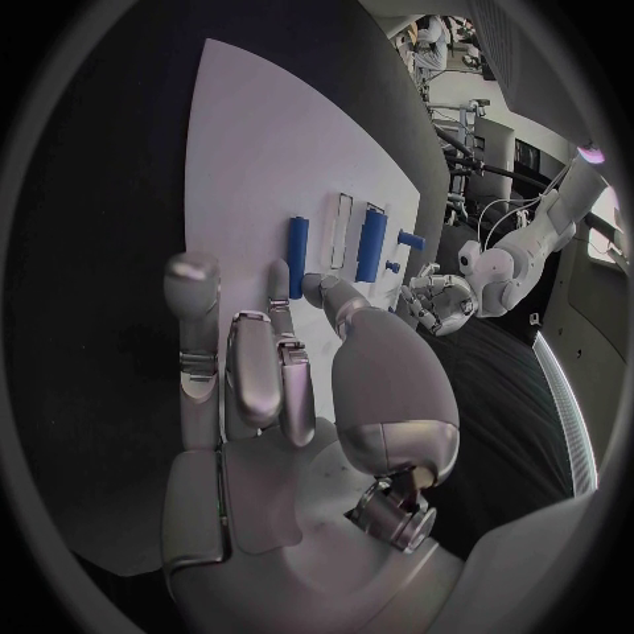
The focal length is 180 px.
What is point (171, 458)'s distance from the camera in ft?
0.373

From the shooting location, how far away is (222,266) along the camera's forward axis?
10.3 centimetres

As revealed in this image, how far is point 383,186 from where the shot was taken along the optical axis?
194 mm

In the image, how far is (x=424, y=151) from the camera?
26.8cm

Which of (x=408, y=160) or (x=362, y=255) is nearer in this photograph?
(x=362, y=255)

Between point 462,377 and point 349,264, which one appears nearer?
point 349,264

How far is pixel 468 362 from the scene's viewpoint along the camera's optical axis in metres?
1.135

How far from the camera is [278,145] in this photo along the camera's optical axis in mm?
97

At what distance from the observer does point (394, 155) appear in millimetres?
195

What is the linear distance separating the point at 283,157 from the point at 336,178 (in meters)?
0.057

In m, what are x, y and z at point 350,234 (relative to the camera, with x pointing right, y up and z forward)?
(0.037, 0.063, 0.161)

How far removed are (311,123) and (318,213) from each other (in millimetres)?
60

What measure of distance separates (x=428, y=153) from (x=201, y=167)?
0.447 metres

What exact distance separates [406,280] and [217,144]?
410 millimetres

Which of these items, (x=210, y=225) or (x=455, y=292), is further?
(x=455, y=292)

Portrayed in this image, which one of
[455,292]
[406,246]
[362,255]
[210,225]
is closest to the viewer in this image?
[210,225]

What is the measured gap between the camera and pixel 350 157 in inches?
5.61

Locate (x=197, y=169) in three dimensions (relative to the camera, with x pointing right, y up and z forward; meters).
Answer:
(-0.062, 0.064, 0.072)

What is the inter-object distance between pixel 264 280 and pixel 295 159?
7.6 centimetres

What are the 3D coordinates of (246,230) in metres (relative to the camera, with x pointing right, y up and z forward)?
(-0.043, 0.045, 0.106)

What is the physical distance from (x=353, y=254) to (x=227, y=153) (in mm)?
133

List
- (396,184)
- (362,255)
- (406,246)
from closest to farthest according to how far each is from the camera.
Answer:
1. (362,255)
2. (396,184)
3. (406,246)

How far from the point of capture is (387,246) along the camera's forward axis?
0.790 ft
